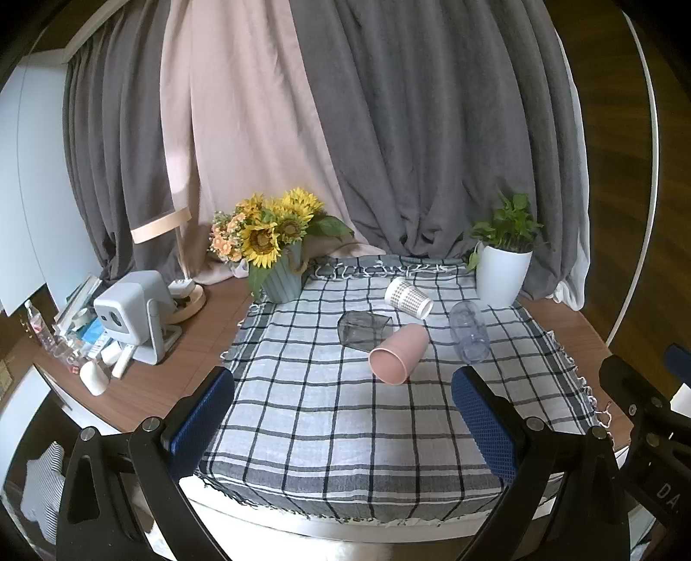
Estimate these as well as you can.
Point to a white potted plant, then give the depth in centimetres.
503,270, 36.7cm
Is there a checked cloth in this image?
yes
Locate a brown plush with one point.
brown plush not visible
